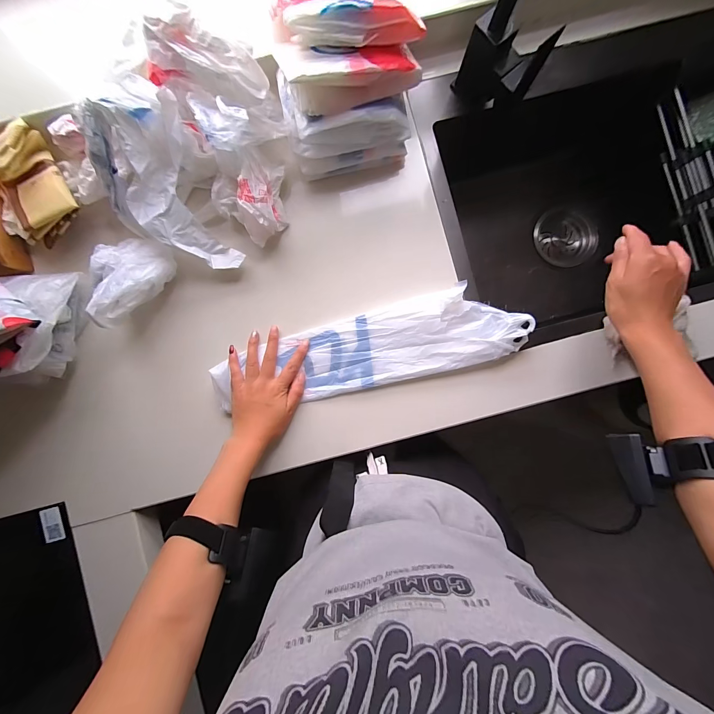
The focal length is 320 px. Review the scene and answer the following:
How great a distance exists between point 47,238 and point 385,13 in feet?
1.788

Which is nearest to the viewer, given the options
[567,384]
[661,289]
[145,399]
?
[661,289]

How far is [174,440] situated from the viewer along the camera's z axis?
63.7 cm

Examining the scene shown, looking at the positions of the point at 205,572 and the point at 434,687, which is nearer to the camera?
the point at 434,687

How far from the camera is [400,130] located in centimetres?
45.9

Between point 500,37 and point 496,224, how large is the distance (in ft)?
1.243

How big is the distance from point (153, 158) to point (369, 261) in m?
0.354

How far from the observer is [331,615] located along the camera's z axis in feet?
0.678

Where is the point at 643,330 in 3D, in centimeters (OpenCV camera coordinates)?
(32.0, -3.0, 35.7)

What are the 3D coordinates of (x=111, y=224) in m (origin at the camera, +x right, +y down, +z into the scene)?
(-0.377, -0.203, 0.492)

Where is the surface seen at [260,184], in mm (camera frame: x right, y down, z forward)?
(-138, -247, 457)

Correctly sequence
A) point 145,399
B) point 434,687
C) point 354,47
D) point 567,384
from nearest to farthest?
point 434,687, point 354,47, point 567,384, point 145,399

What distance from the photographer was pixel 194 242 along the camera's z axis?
1.523 feet

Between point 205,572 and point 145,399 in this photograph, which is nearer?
point 205,572

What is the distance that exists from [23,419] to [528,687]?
663mm

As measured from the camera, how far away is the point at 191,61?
15.61 inches

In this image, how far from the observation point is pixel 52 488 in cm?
54.8

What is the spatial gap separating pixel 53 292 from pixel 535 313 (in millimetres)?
860

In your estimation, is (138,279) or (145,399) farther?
(145,399)

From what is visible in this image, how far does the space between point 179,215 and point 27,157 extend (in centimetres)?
23.7

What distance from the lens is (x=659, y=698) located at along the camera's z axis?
0.141 meters

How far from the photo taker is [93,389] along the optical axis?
0.521 meters

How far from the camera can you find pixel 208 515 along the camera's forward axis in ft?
1.119
